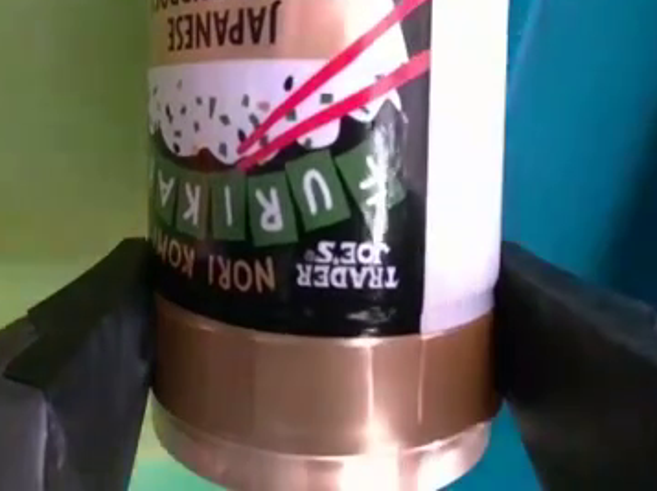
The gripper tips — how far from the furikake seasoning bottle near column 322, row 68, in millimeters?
The furikake seasoning bottle near column 322, row 68 is 45 millimeters away.

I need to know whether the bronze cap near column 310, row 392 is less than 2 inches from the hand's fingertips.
yes

